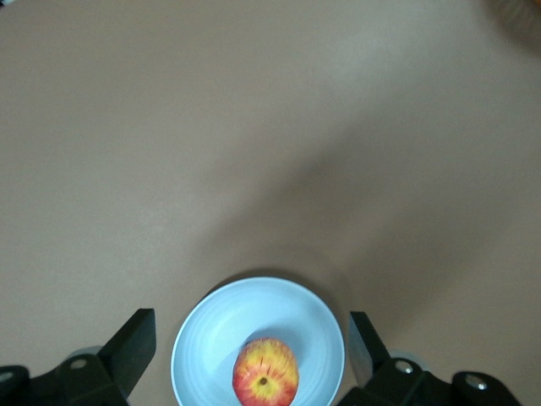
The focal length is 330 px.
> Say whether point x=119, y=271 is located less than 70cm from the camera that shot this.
yes
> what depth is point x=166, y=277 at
38.1cm
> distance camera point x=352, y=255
40.9cm
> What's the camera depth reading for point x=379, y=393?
8.8cm
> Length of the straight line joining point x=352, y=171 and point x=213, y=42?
22.5cm
